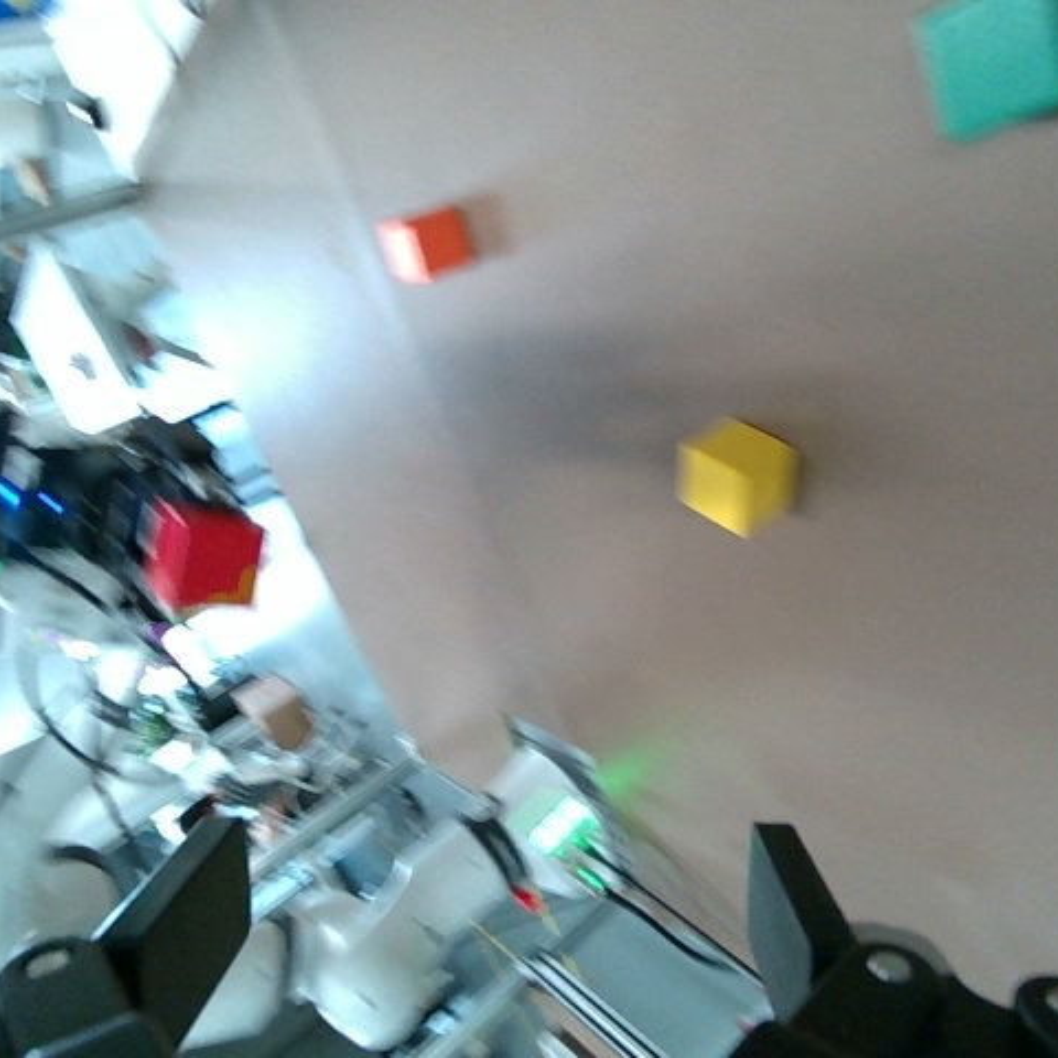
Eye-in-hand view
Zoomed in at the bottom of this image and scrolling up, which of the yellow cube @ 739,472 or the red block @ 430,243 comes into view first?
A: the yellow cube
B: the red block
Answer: A
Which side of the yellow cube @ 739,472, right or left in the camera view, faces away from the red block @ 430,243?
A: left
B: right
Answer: B
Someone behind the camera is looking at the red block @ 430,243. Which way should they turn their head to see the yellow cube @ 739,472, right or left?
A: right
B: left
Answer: A
